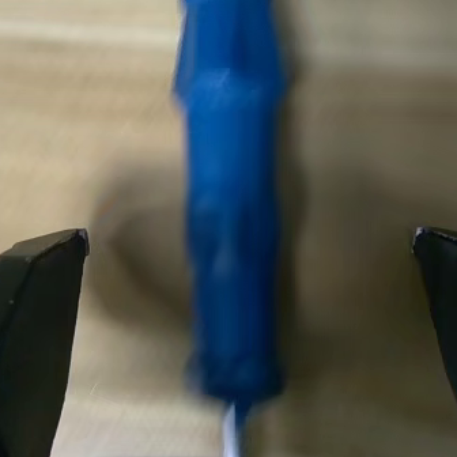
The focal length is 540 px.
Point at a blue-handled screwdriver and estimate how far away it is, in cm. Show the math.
Pixel: (230, 82)
Edge pixels: (187, 210), (278, 210)
Size in pixels = 278 - 187 = 91 px
Actual size ≈ 1.7 cm
Depth = focal length × actual size / size in pixels = 540 × 1.7 / 91 = 10.1 cm
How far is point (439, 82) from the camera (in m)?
0.11
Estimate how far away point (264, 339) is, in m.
0.10
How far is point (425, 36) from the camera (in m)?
0.12
